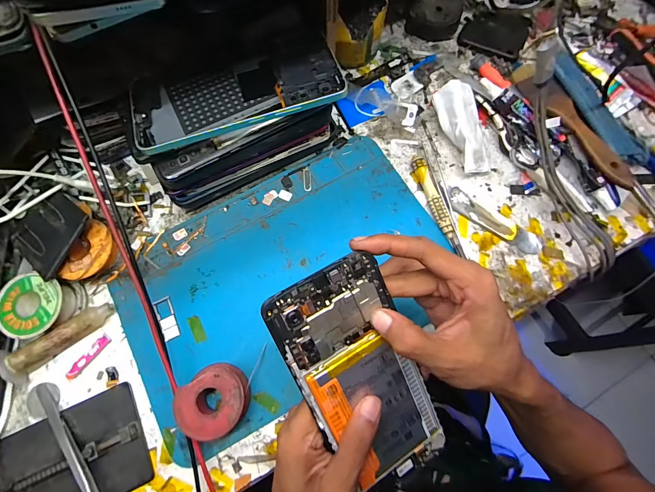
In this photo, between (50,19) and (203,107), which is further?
(203,107)

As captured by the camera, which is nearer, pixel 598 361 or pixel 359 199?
pixel 359 199

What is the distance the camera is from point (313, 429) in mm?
194

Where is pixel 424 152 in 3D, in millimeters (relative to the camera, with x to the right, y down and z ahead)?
(103, -99, 338)

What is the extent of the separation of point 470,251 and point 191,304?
0.27m

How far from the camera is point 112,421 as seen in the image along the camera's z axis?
264 millimetres

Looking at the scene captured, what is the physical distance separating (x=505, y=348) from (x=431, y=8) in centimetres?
38.2

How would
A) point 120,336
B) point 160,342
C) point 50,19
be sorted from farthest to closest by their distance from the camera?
point 120,336 > point 160,342 > point 50,19

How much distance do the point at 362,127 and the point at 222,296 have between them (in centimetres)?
22.9

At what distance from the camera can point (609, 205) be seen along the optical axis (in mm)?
313

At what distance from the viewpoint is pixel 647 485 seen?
0.888 ft

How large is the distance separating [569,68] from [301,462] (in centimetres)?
45.0

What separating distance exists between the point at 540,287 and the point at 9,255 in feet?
1.62

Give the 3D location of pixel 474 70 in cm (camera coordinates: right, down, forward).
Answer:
(17.0, -20.3, 36.9)

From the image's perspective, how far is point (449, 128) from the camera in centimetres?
33.1

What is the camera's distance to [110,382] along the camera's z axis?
0.897 ft

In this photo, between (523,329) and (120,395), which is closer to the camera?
(120,395)

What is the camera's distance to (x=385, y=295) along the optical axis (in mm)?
200

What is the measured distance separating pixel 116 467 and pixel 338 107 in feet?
1.27

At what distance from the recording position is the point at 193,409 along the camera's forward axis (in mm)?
242

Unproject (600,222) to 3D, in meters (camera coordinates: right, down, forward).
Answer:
(0.272, -0.024, 0.318)

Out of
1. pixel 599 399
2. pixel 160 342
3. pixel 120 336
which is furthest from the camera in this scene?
pixel 599 399

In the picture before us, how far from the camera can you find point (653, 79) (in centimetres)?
34.4
